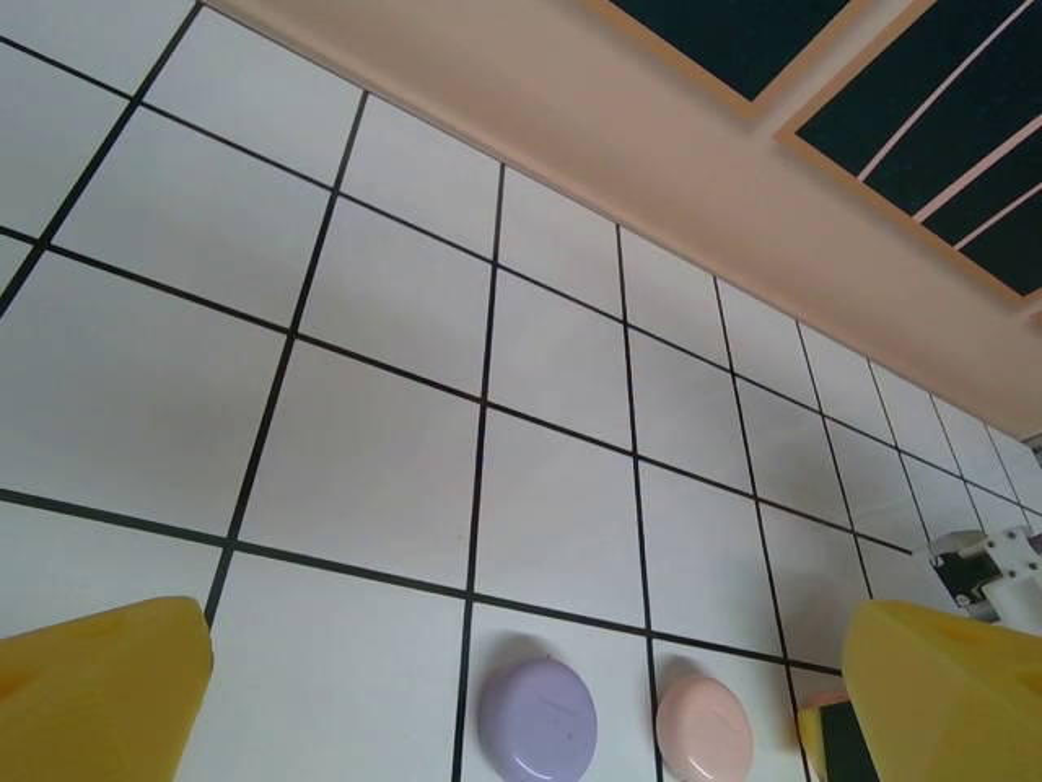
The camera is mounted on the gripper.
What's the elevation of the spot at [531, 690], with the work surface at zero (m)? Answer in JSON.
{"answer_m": 0.020}
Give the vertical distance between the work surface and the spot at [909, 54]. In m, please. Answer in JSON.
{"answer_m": 0.189}
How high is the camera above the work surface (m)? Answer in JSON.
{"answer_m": 0.250}
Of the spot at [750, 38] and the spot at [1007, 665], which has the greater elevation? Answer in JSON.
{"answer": "spot at [1007, 665]"}
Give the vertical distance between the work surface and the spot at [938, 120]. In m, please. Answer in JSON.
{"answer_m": 0.172}
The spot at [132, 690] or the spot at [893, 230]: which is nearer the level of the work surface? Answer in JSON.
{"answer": "spot at [893, 230]"}
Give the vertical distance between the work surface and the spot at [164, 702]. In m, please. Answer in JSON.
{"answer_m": 0.148}
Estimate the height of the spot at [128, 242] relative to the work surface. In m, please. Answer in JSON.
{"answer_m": 0.000}
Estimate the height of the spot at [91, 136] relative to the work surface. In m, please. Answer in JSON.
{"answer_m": 0.000}
